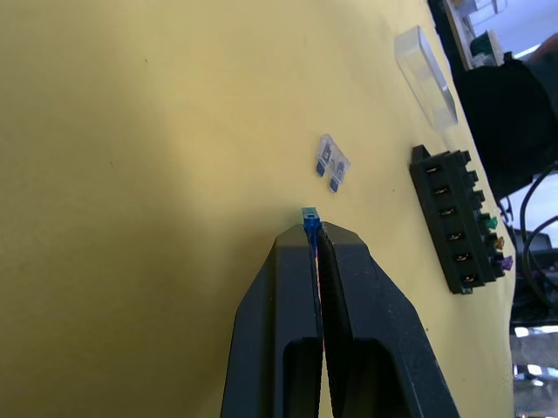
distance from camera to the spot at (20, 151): 63 millimeters
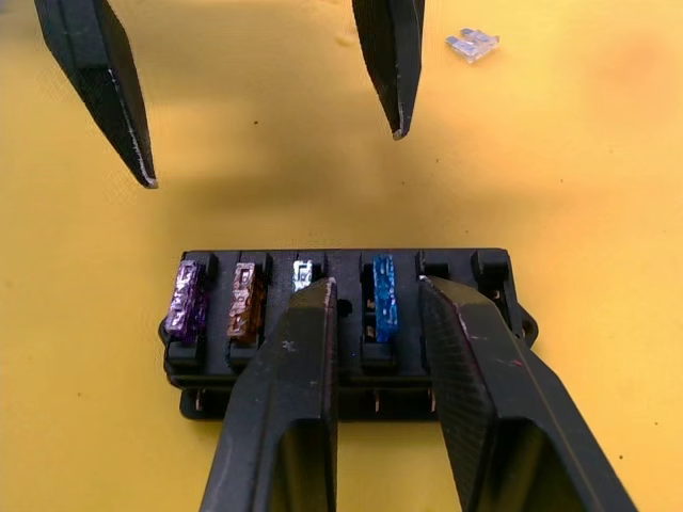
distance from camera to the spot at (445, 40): 205 millimeters
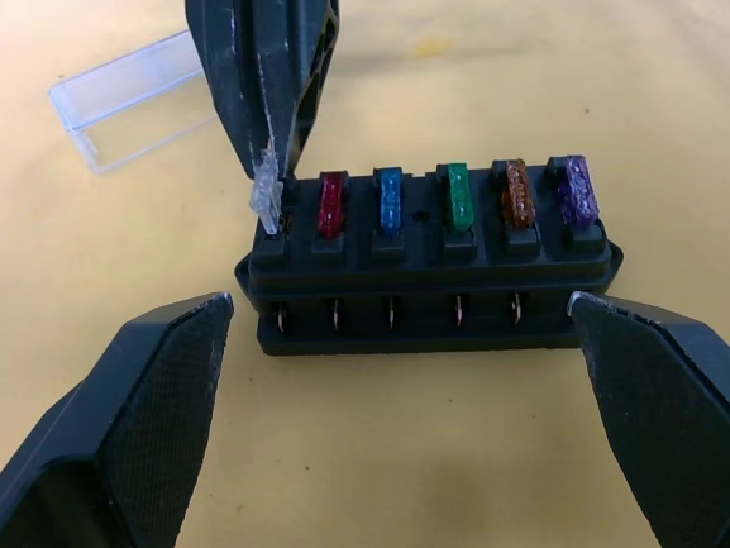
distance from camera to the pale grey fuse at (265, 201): 126 millimeters
